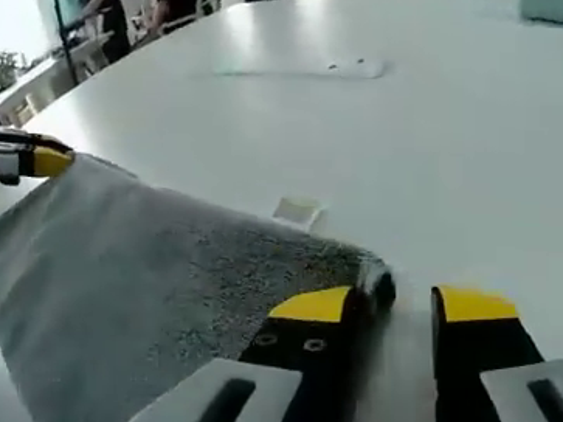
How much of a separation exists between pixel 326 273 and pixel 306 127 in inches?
6.05

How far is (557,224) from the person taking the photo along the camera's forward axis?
126 millimetres

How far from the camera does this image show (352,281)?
0.424 ft

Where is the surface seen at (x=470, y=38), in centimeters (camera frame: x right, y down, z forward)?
(24.0, -22.4, 33.3)

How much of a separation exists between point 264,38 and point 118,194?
41.1 cm

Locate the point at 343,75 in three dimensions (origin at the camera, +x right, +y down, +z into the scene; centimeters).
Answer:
(6.1, -14.0, 31.6)

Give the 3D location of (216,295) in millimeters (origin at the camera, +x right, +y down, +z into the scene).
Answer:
(-30, 37, 140)

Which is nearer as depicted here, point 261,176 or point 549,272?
point 549,272

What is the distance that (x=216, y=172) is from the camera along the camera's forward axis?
24.1 centimetres

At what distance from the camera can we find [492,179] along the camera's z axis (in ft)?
0.54

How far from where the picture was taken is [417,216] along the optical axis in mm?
163

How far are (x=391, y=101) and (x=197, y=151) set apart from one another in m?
0.17

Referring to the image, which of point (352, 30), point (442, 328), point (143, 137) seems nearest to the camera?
point (442, 328)

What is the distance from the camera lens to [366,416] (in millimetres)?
104

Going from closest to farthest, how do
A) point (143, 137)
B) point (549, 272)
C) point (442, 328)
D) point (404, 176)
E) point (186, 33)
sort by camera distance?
1. point (442, 328)
2. point (549, 272)
3. point (404, 176)
4. point (143, 137)
5. point (186, 33)

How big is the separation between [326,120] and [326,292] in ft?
0.59

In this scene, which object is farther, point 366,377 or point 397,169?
point 397,169

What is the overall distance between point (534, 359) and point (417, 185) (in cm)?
13.5

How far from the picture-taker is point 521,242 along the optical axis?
129mm

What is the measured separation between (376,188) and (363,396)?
119 millimetres

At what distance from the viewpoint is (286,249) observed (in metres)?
0.14

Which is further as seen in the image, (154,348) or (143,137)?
(143,137)

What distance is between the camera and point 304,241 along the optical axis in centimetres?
14.6
